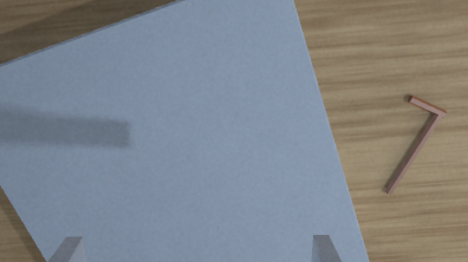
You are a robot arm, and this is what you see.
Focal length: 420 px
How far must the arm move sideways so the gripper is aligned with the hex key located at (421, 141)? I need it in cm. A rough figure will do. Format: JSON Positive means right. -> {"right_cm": 11}
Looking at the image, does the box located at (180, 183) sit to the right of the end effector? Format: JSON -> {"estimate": false}
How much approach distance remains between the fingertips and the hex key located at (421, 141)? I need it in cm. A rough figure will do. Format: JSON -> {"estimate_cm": 11}
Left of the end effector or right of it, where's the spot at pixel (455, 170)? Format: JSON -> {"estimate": "right"}
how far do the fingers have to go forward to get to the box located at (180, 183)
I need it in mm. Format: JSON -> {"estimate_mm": 85}
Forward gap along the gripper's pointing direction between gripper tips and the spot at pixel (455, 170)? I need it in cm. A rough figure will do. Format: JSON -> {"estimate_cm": 11}
